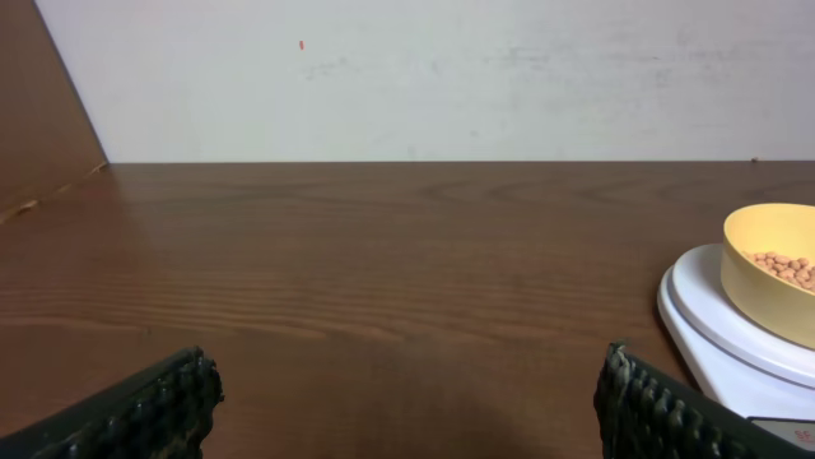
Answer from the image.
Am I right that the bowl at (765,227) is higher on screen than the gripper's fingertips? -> Yes.
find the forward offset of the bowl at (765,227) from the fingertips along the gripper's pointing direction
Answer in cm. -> Looks like 20.3cm.
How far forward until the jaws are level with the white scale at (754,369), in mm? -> 119mm forward.
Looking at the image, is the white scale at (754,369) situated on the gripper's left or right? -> Right, that's it.
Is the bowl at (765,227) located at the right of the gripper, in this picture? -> yes
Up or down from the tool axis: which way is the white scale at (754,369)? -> Go down.
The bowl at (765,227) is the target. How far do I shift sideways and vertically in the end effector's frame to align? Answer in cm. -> Move 26.3cm right and 5.9cm down.
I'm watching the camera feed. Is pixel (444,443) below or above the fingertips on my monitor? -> Pixel (444,443) appears below the fingertips in the image.
